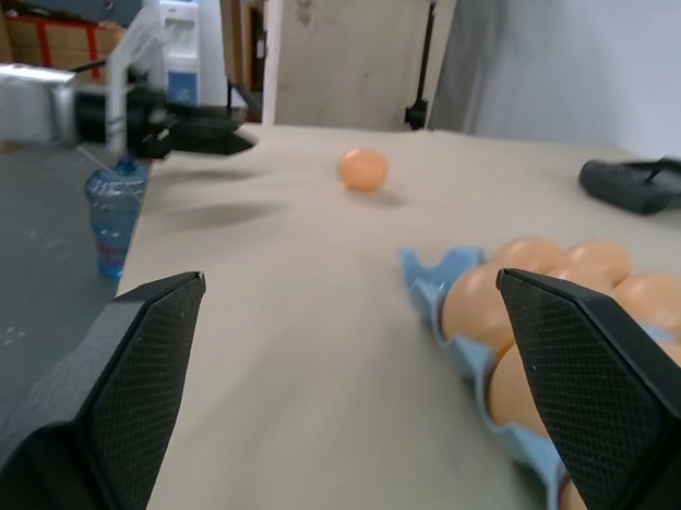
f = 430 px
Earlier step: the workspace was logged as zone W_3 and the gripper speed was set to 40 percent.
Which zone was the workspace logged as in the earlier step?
The workspace was logged as zone W_3.
State how much farther from the camera pixel 260,218 is than pixel 582,439. In centimetres, please.
27.4 cm
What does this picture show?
A gripper's two dark textured fingers are over a pale table with a blue tray of brown eggs, a single egg lying farther back, and another robot arm reaching in from the left.
Q: distance between the carton at 431,269 and the egg at 365,167? In centimetres, please.
17.8 cm
How do the egg at 365,167 and the carton at 431,269 compare, which is closer to the camera?
the carton
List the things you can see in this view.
I can see gripper fingers, a blue tray of eggs, a lone egg, another robot arm, a dark object on the table, a large water bottle, a water dispenser and a cardboard box.
